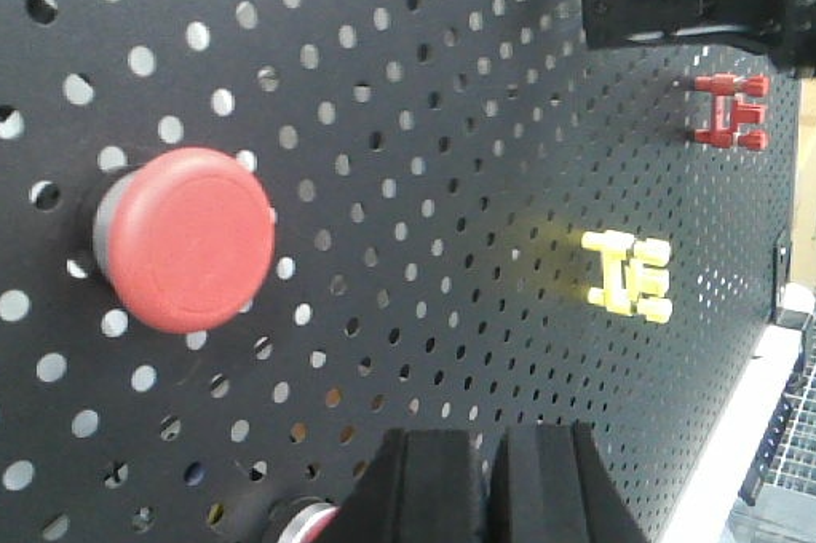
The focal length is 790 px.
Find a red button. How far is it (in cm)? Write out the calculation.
Pixel: (189, 238)
Opposite edges: (113, 287), (265, 192)
Apparent size = sqrt((265 - 113)^2 + (287 - 192)^2) = 179 px
Real size ≈ 4.2 cm
Distance from the camera = focal length * real size / apparent size = 790 * 4.2 / 179 = 18.5 cm
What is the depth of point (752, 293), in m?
0.692
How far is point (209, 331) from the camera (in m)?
0.211
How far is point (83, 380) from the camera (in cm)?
18.4
